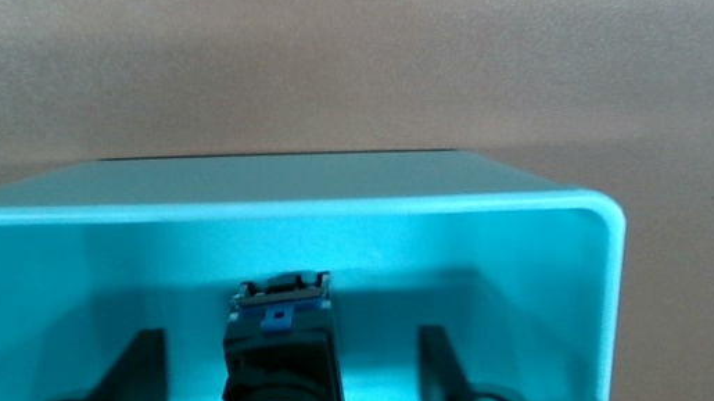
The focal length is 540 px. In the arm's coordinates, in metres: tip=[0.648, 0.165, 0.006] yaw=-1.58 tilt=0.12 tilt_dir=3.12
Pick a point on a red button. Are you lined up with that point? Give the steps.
Red button: pixel (279, 362)
Going straight down, the gripper lands at: (296, 319)
Offset right in the picture ~ -0.001 m
Offset up in the picture ~ 0.015 m, after correcting for the viewing angle (in raw pixels, the point is below the landing spot)
Picture right, in the arm's axes = (cos(yaw), sin(yaw)) = (cos(-1.58), sin(-1.58)) = (-0.009, -1.000)
Picture up, in the arm's axes = (-sin(yaw), cos(yaw)) = (1.000, -0.009)
Move = offset right * picture right + offset up * picture up = -0.001 * (-0.009, -1.000) + 0.015 * (1.000, -0.009) = (0.015, 0.001) m
Target = tip + move = (0.648, 0.165) + (0.015, 0.001) = (0.663, 0.166) m
Length of the move = sqrt(0.015**2 + 0.001**2) = 0.015 m
Lined up (within 0.02 m)? 0.015 < 0.02, so yes
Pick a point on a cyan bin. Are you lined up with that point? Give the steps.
Cyan bin: pixel (17, 265)
Going straight down, the gripper lands at: (296, 319)
Offset right in the picture ~ -0.070 m
Offset up in the picture ~ 0.036 m
Picture right, in the arm's axes = (cos(yaw), sin(yaw)) = (cos(-1.58), sin(-1.58)) = (-0.009, -1.000)
Picture up, in the arm's axes = (-sin(yaw), cos(yaw)) = (1.000, -0.009)
Move = offset right * picture right + offset up * picture up = -0.070 * (-0.009, -1.000) + 0.036 * (1.000, -0.009) = (0.037, 0.070) m
Target = tip + move = (0.648, 0.165) + (0.037, 0.070) = (0.685, 0.235) m
Length of the move = sqrt(0.037**2 + 0.070**2) = 0.079 m
Lined up (within 0.02 m)? 0.079 >= 0.02, so no
